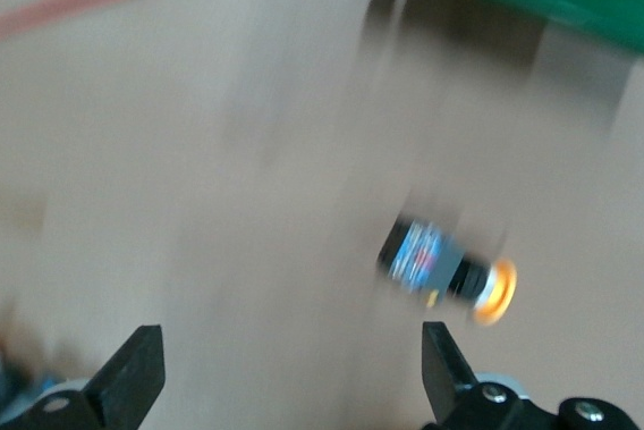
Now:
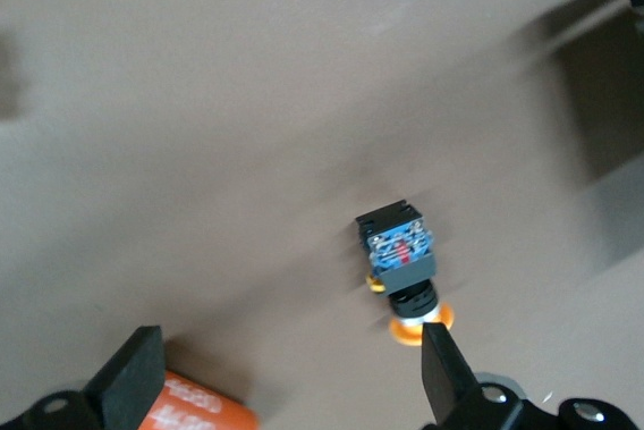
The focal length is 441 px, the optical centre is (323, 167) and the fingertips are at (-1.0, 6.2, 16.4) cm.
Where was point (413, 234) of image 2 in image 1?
[419, 236]
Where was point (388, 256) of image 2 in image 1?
[415, 270]
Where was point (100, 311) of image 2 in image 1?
out of view
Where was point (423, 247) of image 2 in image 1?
[436, 240]
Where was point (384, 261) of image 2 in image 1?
[416, 275]
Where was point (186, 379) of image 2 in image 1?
out of view
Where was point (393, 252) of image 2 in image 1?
[416, 263]
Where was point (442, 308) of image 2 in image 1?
[500, 266]
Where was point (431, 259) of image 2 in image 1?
[450, 243]
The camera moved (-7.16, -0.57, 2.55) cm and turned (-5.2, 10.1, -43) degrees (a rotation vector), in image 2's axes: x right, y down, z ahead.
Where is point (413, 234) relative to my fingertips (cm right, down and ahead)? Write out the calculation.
Match in image 1: (419, 236)
Lens distortion: small
With the camera's turn undone = (419, 236) rotated by (5.2, -10.1, 43) degrees = (290, 216)
Shift in x = 290 - 413 = -123 px
Pixels from centre = 290 - 323 = -33 px
Depth = (focal length * move right - pixels from centre * move ahead) / shift = (441 * (-7.16) - (-33) * 2.55) / (-123) = (-3157.56 - (-84.15)) / (-123) = -3073.41 / (-123) = 25.0 cm
Right of the camera = (x - centre x) * depth / focal length = (413 - 323) * 25.0 / 441 = 5.1 cm
Down from the camera = (y - centre y) * depth / focal length = (234 - 167) * 25.0 / 441 = 3.8 cm
Offset = (right, down, depth) - fingertips = (5.1, 3.8, 25.0) - (-1.0, 6.2, 16.4) = (6.1, -2.4, 8.6) cm
Would closing now pinch that exact spot? no
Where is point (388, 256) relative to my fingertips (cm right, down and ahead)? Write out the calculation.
Match in image 1: (415, 270)
Lens distortion: small
With the camera's turn undone = (415, 270) rotated by (5.2, -10.1, 43) degrees = (264, 238)
Shift in x = 264 - 388 = -124 px
Pixels from centre = 264 - 323 = -59 px
Depth = (focal length * move right - pixels from centre * move ahead) / shift = (441 * (-7.16) - (-59) * 2.55) / (-124) = (-3157.56 - (-150.45)) / (-124) = -3007.11 / (-124) = 24.3 cm
Right of the camera = (x - centre x) * depth / focal length = (388 - 323) * 24.3 / 441 = 3.6 cm
Down from the camera = (y - centre y) * depth / focal length = (256 - 167) * 24.3 / 441 = 4.9 cm
Offset = (right, down, depth) - fingertips = (3.6, 4.9, 24.3) - (-1.0, 6.2, 16.4) = (4.6, -1.3, 7.9) cm
Would closing now pinch that exact spot? no
